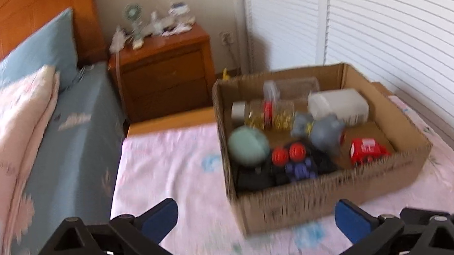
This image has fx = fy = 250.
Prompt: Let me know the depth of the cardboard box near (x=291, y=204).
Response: roughly 23.8cm

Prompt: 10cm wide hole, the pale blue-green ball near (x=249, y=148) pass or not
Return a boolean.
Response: true

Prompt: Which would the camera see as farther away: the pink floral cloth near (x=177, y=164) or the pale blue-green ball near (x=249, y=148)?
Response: the pink floral cloth

